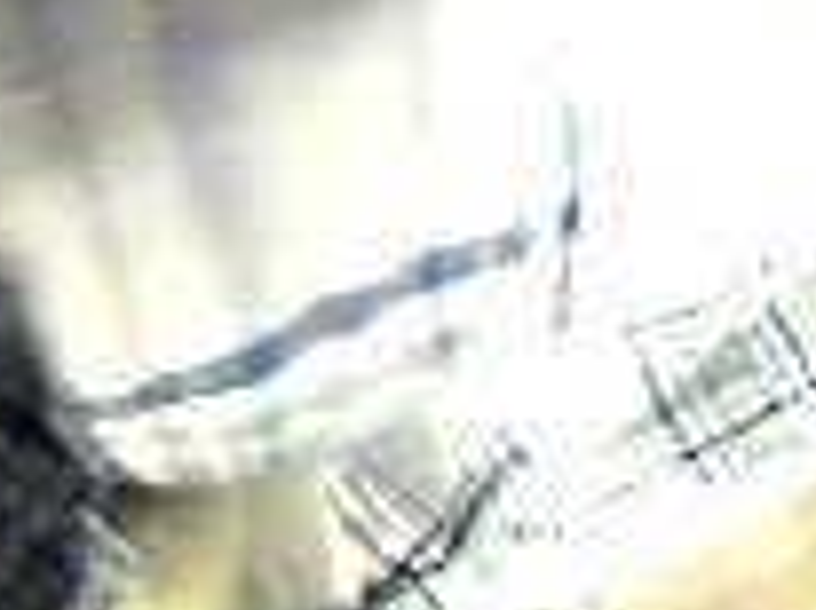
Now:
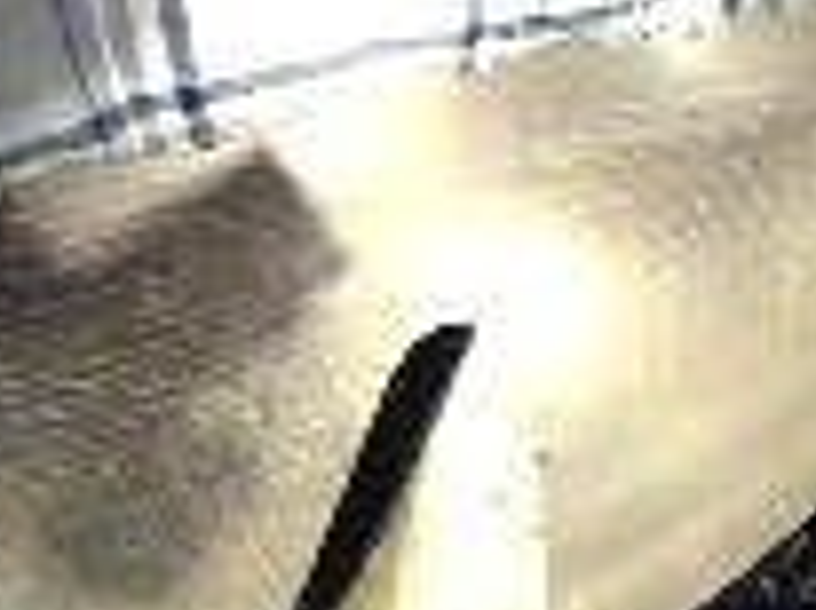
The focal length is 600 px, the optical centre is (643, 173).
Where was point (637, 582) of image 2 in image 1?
out of view
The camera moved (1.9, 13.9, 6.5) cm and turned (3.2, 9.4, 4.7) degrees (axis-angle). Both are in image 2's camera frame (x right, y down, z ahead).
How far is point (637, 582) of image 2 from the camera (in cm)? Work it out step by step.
In image 1: out of view, so can't triangulate
Depth ≈ 17.4 cm
